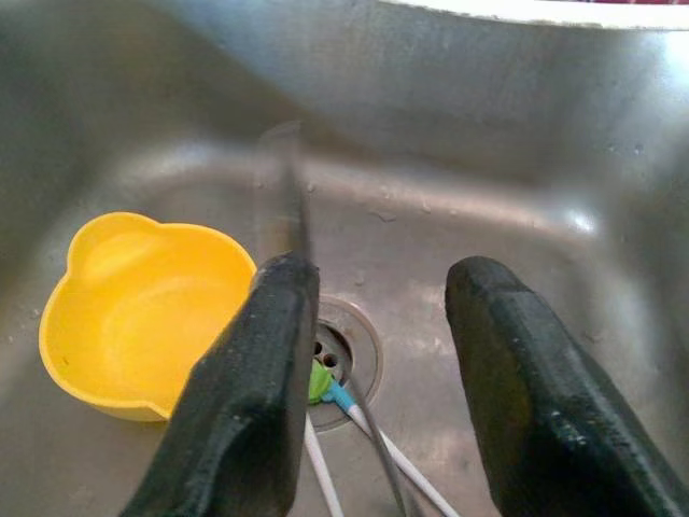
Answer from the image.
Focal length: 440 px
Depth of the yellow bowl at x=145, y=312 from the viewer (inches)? Roughly 10.0 inches from the viewpoint.
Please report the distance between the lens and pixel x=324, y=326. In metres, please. I'd say 0.269 metres.
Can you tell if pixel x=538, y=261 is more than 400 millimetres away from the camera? no
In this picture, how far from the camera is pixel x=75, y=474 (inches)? I'd say 8.8 inches.
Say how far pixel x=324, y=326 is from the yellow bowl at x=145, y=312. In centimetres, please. approx 10.6 centimetres
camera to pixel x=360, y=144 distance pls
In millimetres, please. Pixel x=360, y=144 sits about 299 millimetres away.
